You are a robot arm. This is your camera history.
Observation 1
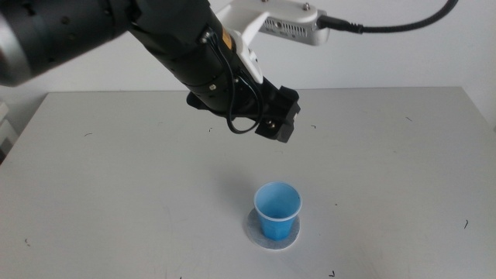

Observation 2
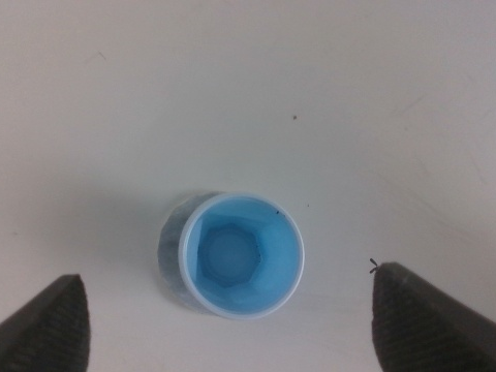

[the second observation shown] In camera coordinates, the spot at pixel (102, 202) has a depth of 33.0 cm.
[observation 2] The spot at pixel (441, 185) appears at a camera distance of 38.5 cm.
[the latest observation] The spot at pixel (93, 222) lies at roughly 32.6 cm from the camera.
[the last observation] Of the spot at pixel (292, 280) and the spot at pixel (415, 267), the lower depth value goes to the spot at pixel (292, 280).
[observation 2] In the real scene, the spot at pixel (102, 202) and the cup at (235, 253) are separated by 10.2 cm, point to point.
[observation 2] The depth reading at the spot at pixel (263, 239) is 34.1 cm.
